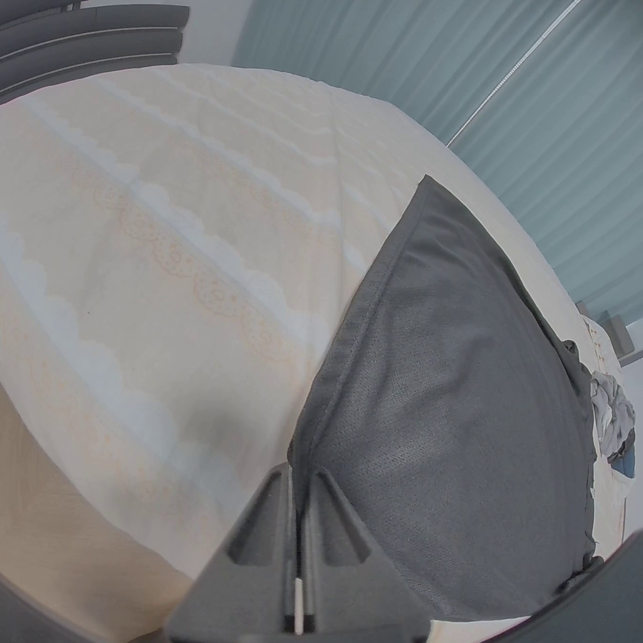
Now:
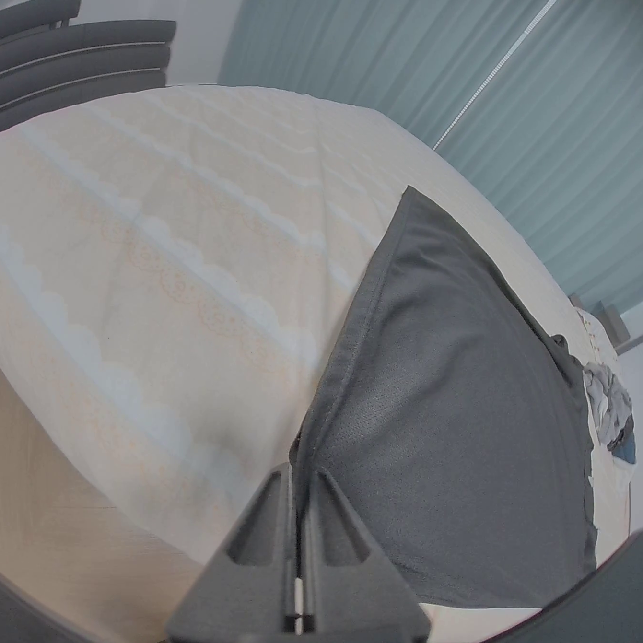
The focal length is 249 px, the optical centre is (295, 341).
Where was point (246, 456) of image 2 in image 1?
[242, 458]
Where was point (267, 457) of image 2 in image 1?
[269, 455]
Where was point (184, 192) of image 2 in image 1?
[187, 161]
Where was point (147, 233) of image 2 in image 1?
[143, 199]
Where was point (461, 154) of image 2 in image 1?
[474, 154]
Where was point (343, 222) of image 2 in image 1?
[358, 204]
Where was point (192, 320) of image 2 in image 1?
[187, 295]
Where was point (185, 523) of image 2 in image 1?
[167, 532]
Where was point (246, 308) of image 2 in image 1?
[249, 285]
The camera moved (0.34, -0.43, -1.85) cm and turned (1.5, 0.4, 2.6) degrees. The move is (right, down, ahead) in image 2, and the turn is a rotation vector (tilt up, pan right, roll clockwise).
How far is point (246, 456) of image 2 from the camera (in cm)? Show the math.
In image 1: (242, 458)
Lens distortion: too large to triangulate
Depth ≈ 10.6 cm
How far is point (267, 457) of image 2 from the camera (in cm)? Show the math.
In image 1: (269, 455)
Lens distortion: too large to triangulate
Depth ≈ 10.9 cm
